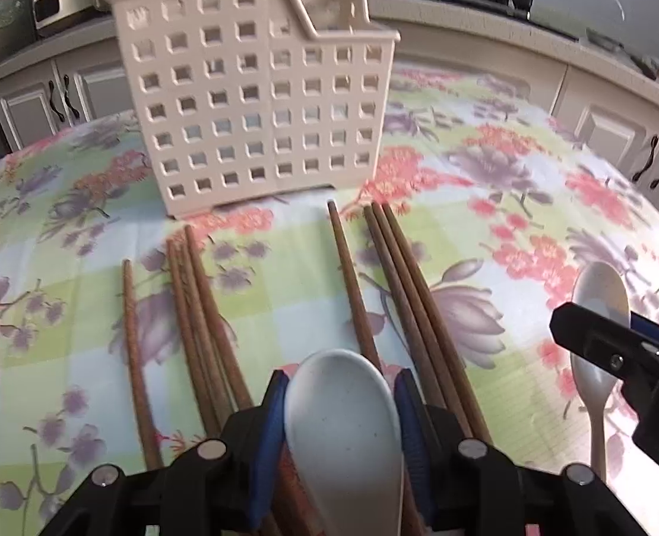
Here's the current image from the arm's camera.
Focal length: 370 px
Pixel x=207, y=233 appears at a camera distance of 21cm.
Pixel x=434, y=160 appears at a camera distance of 28cm.
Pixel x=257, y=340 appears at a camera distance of 17cm.
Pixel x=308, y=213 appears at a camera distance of 23cm.
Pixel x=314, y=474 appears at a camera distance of 10cm.
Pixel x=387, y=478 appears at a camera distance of 10cm.
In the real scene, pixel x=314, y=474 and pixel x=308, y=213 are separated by 16cm, point to point.
